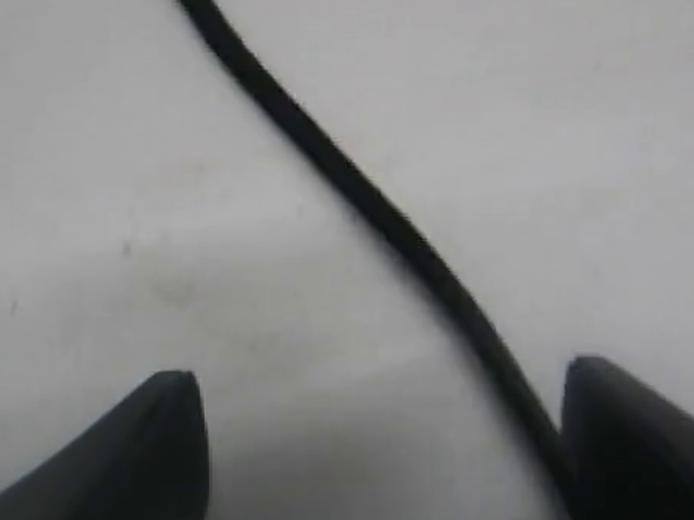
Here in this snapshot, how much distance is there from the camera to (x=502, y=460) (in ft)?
0.609

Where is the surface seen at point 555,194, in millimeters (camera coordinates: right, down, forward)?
(54, -17, 197)

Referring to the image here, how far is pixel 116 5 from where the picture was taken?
18.8 centimetres

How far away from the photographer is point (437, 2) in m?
0.199

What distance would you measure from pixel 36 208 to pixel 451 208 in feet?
0.324

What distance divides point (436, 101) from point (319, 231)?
0.150 feet

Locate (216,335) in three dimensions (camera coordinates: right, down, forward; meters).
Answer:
(-0.031, 0.018, 0.181)

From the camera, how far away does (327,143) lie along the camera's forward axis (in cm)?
18.4

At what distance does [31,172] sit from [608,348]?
14.6cm

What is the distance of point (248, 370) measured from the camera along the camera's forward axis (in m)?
0.181

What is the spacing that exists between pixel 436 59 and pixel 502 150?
0.029 meters

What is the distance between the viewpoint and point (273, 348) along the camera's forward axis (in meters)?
0.182

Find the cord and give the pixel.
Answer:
[349, 177]

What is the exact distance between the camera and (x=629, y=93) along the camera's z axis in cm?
20.3

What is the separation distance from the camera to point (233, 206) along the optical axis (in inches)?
7.30
